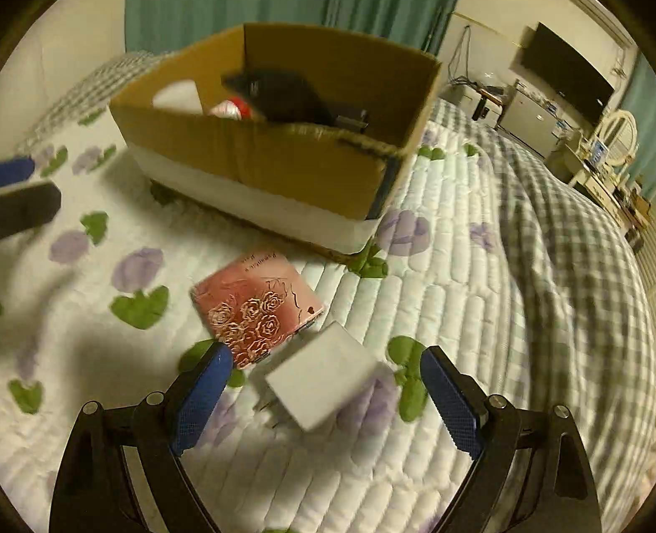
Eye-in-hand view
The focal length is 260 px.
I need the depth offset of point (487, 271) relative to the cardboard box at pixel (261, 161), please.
That's about 4.8 cm.
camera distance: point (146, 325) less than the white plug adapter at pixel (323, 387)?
nope
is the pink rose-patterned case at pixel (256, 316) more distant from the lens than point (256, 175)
yep
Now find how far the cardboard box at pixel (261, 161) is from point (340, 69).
That's roughly 18.8 cm.
